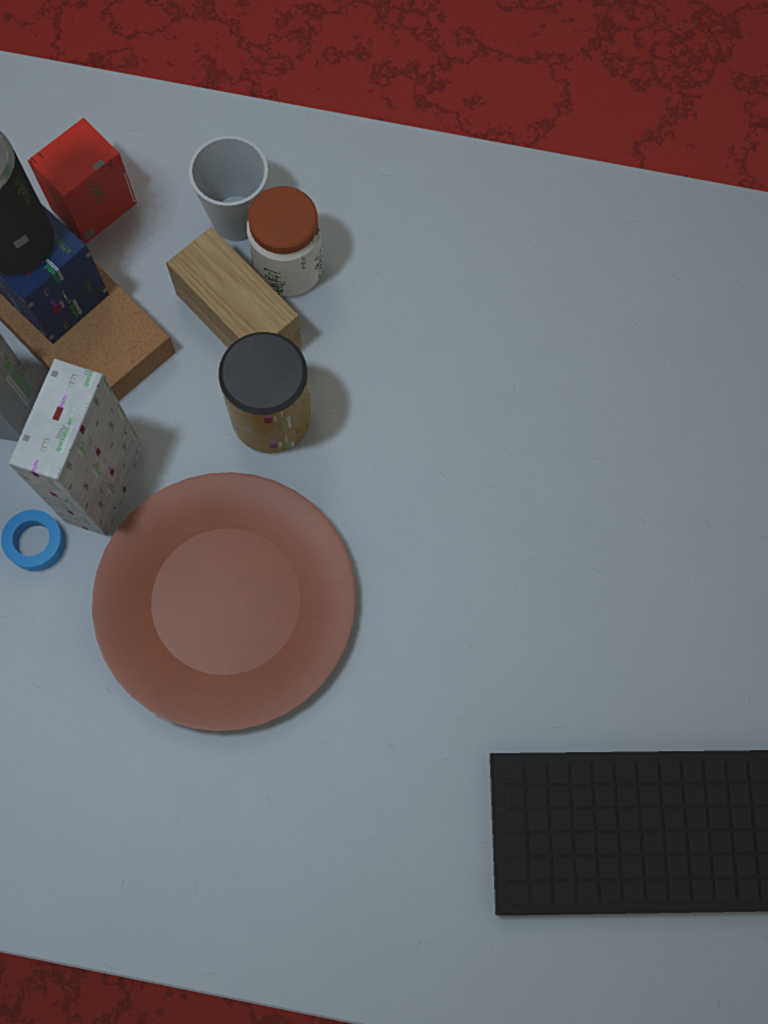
How do the box at (78, 447) and the plate at (223, 601) compare, which is closer to the camera? Tell me briefly.
It's the box.
Distance of the can at (266, 391) from the lens? Tell me briefly.
The camera is 92.0 cm from the can at (266, 391).
quick q: the block at (229, 292) under 200 cm from the cam? Return a boolean.
True
